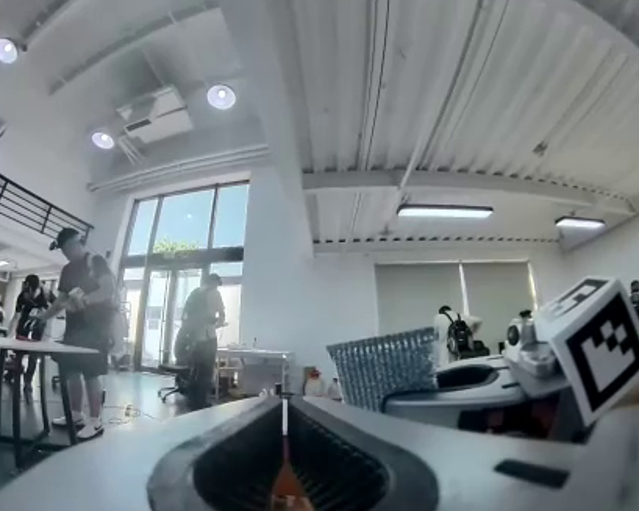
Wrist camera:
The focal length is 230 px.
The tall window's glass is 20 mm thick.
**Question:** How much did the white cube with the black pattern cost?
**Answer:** Can't tell from the photo.

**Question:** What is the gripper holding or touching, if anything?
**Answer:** An orange-brown object is visible between the gripper's fingers, but it's unclear whether they are touching it.

**Question:** camera to the spot at x=277, y=282 longer than camera to the spot seen at x=385, y=364? Answer yes or no.
**Answer:** yes

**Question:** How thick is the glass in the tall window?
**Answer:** 20 mm

**Question:** depth of the spot at x=216, y=139 relative to the spot at x=338, y=207, how much more
[cm] No need to be exact.
**Answer:** Depth-wise, the spot at x=216, y=139 exceeds the spot at x=338, y=207 by 135 cm.

**Question:** Please compare the spot at x=331, y=225 and the spot at x=186, y=188 and say which is nearer to the camera.
**Answer:** Between the spot at x=331, y=225 and the spot at x=186, y=188, the one that comes first in depth is the spot at x=331, y=225.

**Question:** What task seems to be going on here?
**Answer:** People are standing and working around a bright workshop-like room, but the gripper's exact task isn't clear.

